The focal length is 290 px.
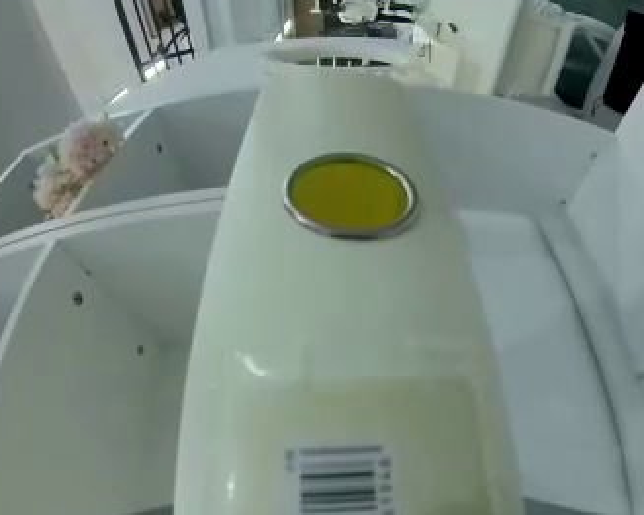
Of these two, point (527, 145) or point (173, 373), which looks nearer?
point (173, 373)

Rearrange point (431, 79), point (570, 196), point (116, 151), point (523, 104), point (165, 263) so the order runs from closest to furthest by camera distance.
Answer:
point (165, 263) → point (116, 151) → point (523, 104) → point (570, 196) → point (431, 79)

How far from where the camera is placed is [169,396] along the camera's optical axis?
35.6 centimetres

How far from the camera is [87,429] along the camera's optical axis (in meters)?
0.225

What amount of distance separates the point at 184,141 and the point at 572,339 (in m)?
0.732

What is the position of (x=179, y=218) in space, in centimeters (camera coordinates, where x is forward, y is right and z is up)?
(24.5, -11.9, 3.6)

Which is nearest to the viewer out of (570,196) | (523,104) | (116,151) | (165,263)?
(165,263)

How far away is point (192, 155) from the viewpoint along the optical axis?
1.640 ft

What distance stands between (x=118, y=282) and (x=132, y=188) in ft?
0.470

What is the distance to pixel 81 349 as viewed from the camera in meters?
0.250

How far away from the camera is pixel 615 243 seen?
415 mm

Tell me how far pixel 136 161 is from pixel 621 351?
0.808 m

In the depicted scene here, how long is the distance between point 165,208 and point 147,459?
1.024 feet

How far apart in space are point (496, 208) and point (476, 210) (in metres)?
0.047

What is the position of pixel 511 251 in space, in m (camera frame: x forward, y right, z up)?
(0.532, 0.374, 0.029)

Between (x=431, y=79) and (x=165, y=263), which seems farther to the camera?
(x=431, y=79)

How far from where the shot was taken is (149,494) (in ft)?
0.873

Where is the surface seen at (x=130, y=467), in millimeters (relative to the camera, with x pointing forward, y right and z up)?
(262, -240, -232)

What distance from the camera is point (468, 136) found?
0.493 metres

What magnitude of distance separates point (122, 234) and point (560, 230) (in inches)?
29.89

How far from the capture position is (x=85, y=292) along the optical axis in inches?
10.73

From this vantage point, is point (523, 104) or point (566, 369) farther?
point (523, 104)

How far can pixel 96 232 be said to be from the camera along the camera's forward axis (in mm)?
246
